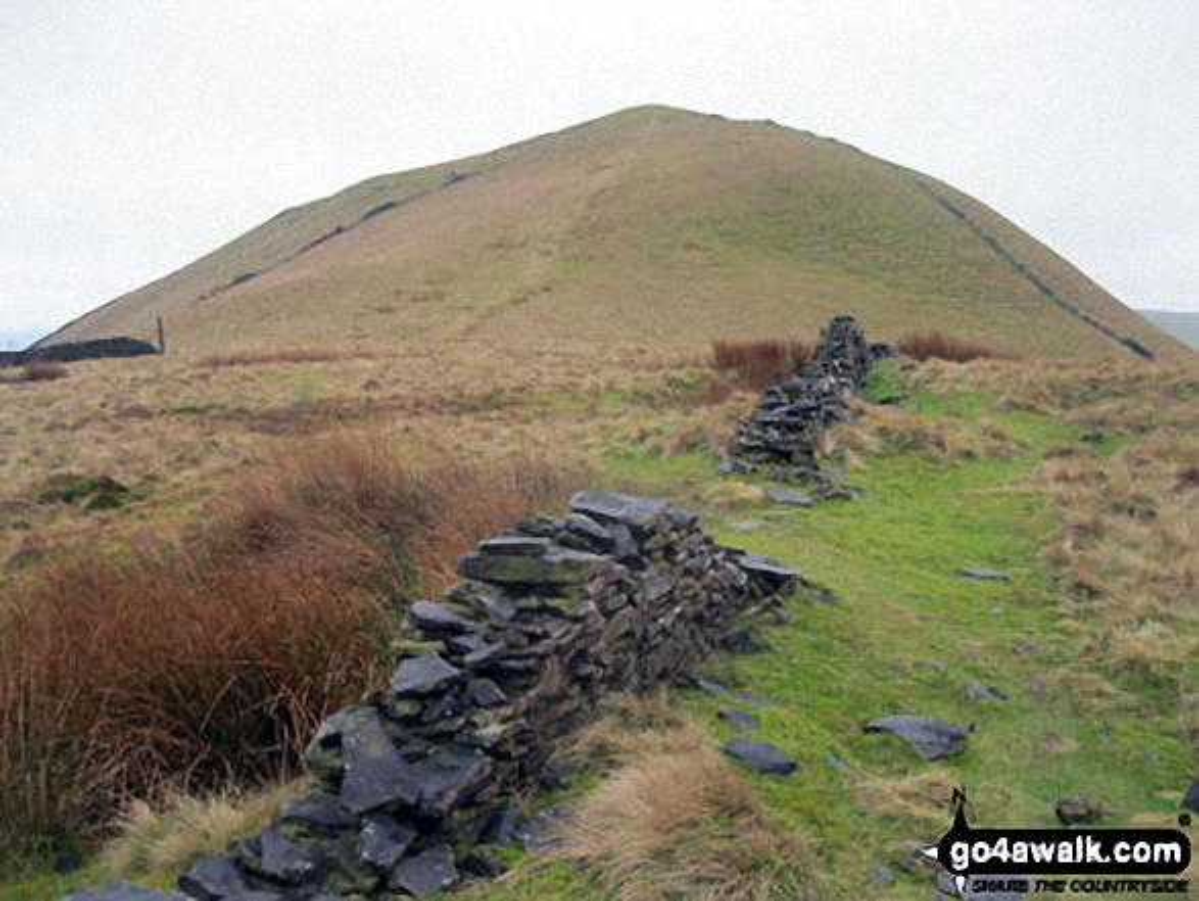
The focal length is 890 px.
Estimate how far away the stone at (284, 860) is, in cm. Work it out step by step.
Endpoints: (259, 866), (316, 866)
Physical span ≈ 24.1 cm
Span in pixels = 316 − 259 = 57 px
Depth = focal length × physical span / span in pixels = 890 × 24.1 / 57 = 376.3 cm
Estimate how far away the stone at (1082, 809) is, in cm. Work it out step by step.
Endpoints: (1054, 811), (1105, 808)
Physical span ≈ 26.9 cm
Span in pixels = √((1105 − 1054)² + (811 − 808)²) = 51 px
Depth = focal length × physical span / span in pixels = 890 × 26.9 / 51 = 469.4 cm
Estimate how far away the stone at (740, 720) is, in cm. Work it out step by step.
Endpoints: (718, 708), (758, 728)
Physical span ≈ 27.5 cm
Span in pixels = √((758 − 718)² + (728 − 708)²) = 45 px
Depth = focal length × physical span / span in pixels = 890 × 27.5 / 45 = 543.9 cm
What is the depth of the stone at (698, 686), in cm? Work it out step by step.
Endpoints: (679, 680), (725, 693)
Physical span ≈ 32.5 cm
Span in pixels = √((725 − 679)² + (693 − 680)²) = 48 px
Depth = focal length × physical span / span in pixels = 890 × 32.5 / 48 = 602.6 cm
